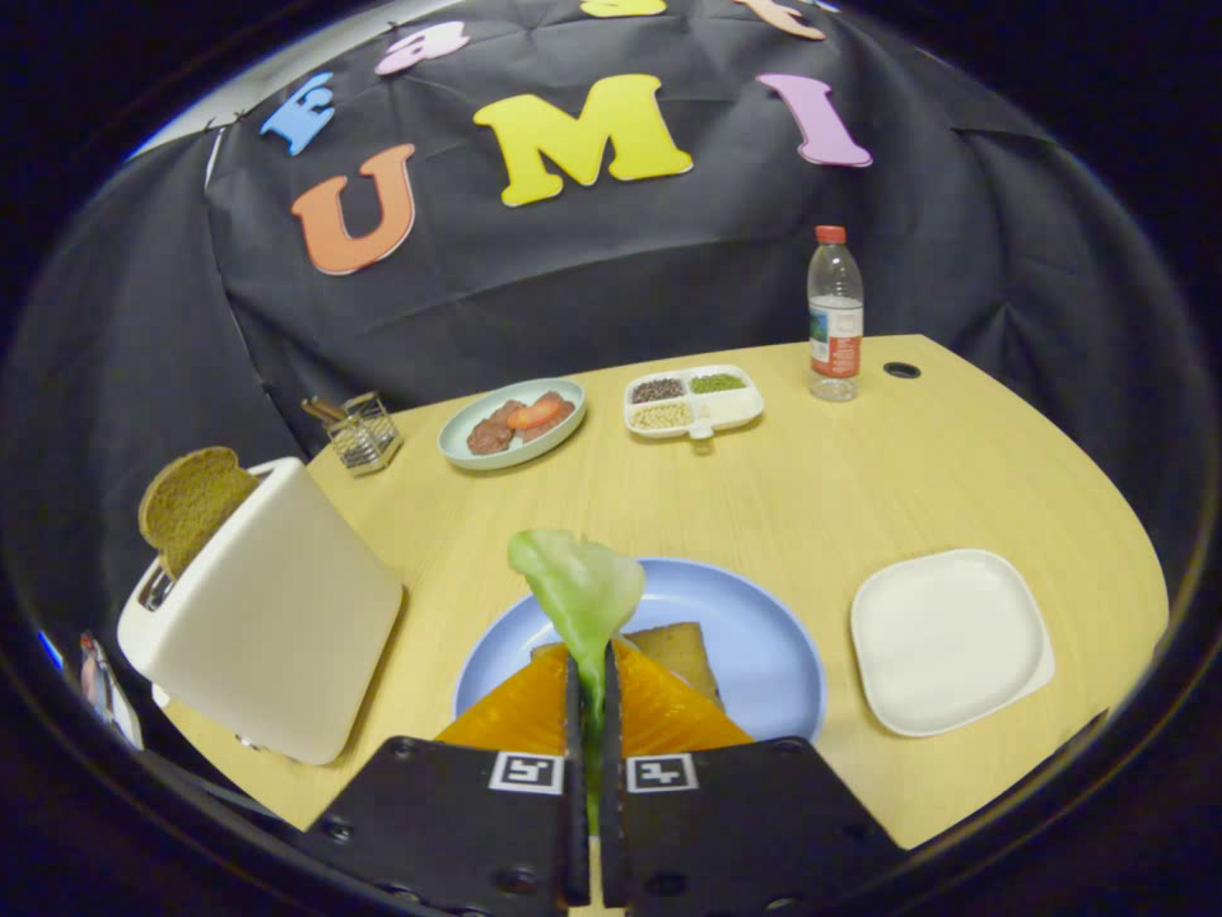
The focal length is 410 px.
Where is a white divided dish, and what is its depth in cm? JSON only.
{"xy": [719, 409], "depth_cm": 44.2}
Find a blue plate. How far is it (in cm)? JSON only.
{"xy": [759, 645], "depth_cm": 20.2}
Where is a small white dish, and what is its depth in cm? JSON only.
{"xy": [527, 390], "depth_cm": 59.5}
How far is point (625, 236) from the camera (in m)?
0.624
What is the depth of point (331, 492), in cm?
51.3
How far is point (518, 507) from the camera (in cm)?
39.5
